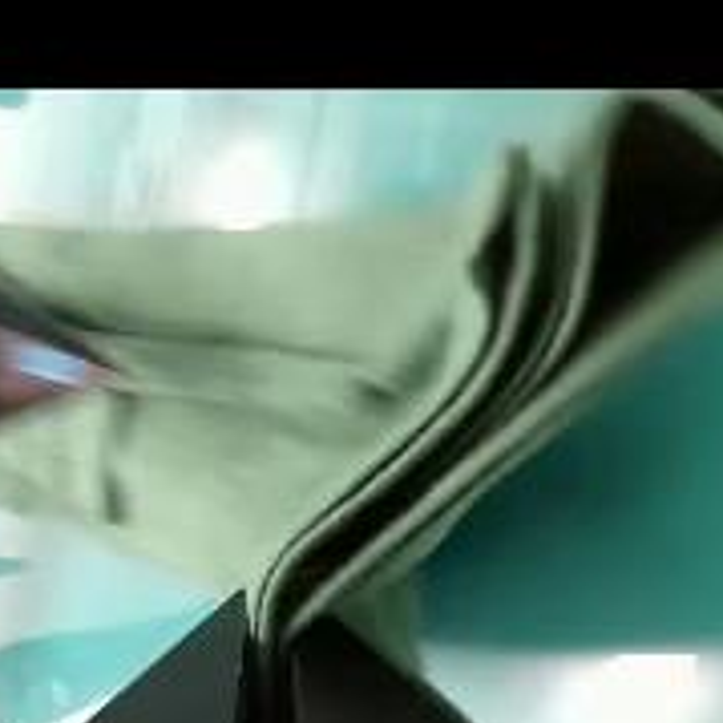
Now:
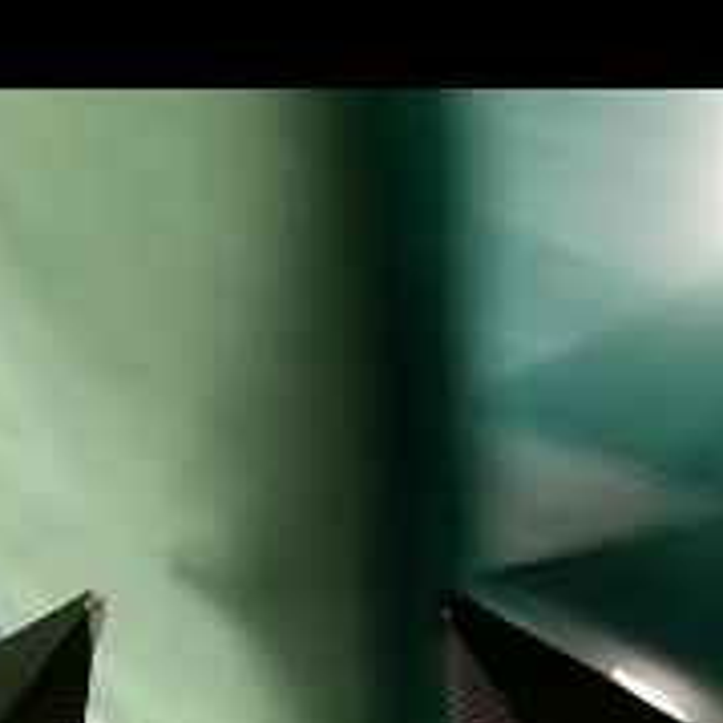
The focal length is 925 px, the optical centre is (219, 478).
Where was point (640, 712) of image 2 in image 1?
on the gripper
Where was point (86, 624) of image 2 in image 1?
on the gripper
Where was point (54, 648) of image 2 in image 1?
on the gripper
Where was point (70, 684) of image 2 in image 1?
on the gripper
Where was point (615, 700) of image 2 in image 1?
on the gripper
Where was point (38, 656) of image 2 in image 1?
on the gripper
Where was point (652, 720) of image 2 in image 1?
on the gripper
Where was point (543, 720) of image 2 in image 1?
on the gripper
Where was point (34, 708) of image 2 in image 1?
on the gripper
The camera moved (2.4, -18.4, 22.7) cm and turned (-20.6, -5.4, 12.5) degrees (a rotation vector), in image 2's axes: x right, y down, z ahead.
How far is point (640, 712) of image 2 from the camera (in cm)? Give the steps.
Same point in image 1: it moves with the camera, so can't triangulate
Depth ≈ 11.6 cm
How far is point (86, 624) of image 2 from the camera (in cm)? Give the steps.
Same point in image 1: it moves with the camera, so can't triangulate
Depth ≈ 15.6 cm
